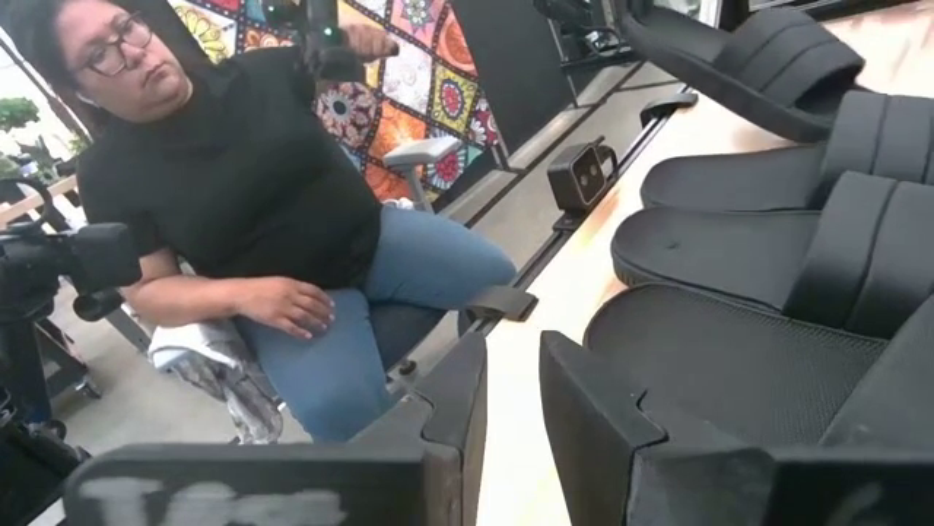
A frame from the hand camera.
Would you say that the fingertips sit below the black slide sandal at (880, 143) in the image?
yes
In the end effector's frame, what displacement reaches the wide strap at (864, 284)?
right: 6.5 in, down: 1.0 in and forward: 3.8 in
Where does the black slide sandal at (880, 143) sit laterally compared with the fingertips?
right: 9.3 in
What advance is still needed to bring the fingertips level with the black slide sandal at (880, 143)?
7.5 in
